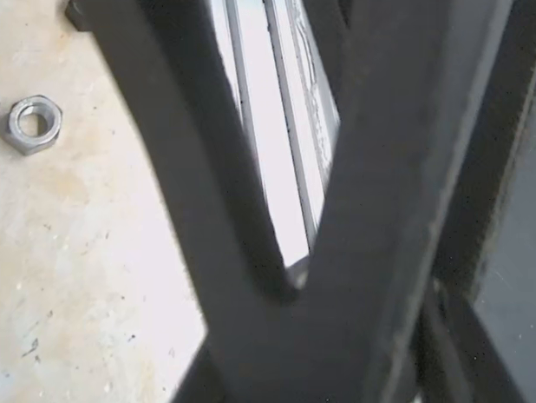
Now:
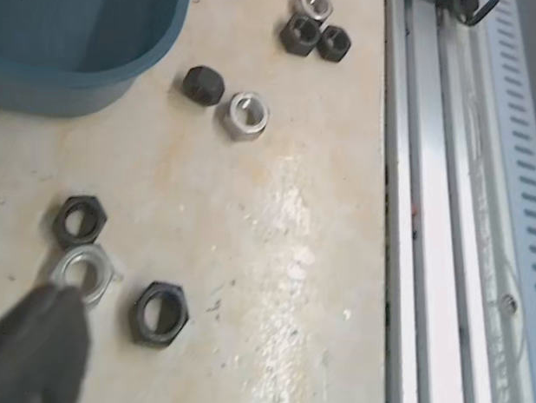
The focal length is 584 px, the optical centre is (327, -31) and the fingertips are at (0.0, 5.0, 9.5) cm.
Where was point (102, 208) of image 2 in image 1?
out of view
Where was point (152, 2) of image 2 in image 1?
out of view
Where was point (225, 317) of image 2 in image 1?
[47, 354]
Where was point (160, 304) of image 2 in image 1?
out of view
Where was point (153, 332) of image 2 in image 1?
out of view
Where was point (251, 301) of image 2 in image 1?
[76, 325]
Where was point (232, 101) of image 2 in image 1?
[10, 113]
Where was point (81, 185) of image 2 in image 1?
out of view
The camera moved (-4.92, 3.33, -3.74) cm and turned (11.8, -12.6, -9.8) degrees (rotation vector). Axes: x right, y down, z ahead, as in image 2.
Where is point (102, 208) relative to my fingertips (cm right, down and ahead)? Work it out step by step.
In image 1: out of view, so can't triangulate
Depth by eye ≈ 27.2 cm
Right of the camera ≈ -10.5 cm
Down from the camera ≈ 10.4 cm
Offset = (right, down, depth) − fingertips = (-10.5, 10.4, 27.2) − (0.0, 5.0, 9.5) = (-10.5, 5.4, 17.7) cm
Between the fingers? no
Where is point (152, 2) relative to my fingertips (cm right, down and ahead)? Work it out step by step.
In image 1: out of view, so can't triangulate
Depth by eye ≈ 33.6 cm
Right of the camera ≈ -10.1 cm
Down from the camera ≈ 1.7 cm
Offset = (right, down, depth) − fingertips = (-10.1, 1.7, 33.6) − (0.0, 5.0, 9.5) = (-10.1, -3.3, 24.1) cm
Between the fingers? no
